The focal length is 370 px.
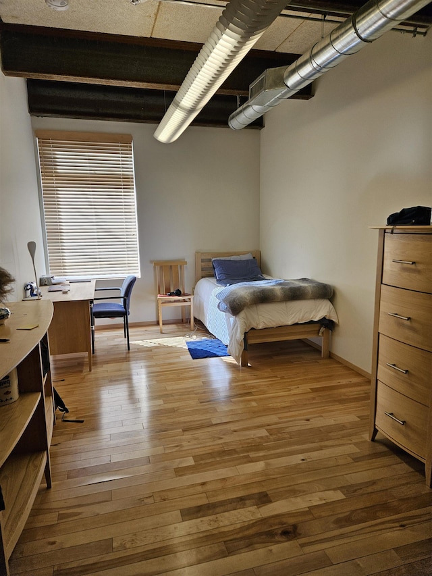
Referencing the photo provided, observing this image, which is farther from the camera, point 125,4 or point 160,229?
point 160,229

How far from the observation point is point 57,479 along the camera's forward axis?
2.08 metres

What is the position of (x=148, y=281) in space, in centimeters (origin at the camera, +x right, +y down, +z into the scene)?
(-96, -9, 525)

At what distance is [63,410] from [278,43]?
363 cm

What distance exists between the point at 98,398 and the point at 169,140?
10.2 ft

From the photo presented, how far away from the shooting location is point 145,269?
17.1 feet

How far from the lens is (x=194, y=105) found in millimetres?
3268

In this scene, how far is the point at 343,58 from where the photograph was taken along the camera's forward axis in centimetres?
259

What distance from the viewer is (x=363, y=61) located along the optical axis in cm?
319

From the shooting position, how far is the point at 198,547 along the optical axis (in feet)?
5.34

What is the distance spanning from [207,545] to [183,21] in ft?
11.4

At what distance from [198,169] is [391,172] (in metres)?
2.94

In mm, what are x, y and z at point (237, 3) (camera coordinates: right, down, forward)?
(116, -1509, 1949)

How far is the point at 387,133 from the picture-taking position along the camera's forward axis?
9.80 ft

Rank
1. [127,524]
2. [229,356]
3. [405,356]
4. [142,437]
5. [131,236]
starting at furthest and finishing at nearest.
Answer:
[131,236] → [229,356] → [142,437] → [405,356] → [127,524]

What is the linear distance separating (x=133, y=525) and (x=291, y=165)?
4.09 metres

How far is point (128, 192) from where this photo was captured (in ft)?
16.6

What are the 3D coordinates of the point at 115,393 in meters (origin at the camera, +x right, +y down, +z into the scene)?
(-0.87, 0.90, 3.15)

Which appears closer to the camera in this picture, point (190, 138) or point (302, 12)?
point (302, 12)

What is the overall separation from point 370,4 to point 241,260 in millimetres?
3402

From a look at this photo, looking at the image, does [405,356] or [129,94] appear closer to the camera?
[405,356]

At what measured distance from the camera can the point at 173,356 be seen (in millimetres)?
4023

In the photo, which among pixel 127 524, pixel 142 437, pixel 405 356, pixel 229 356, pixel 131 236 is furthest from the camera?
pixel 131 236
